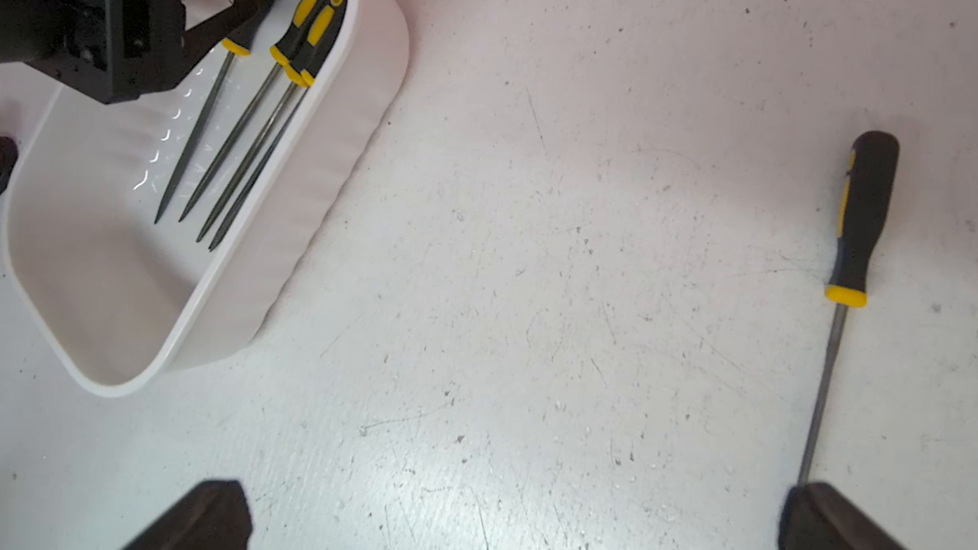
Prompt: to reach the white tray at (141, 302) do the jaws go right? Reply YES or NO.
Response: NO

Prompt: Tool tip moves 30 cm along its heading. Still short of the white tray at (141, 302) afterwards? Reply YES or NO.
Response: NO

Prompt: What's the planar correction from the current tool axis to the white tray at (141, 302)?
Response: 23.6 cm left, 11.4 cm down

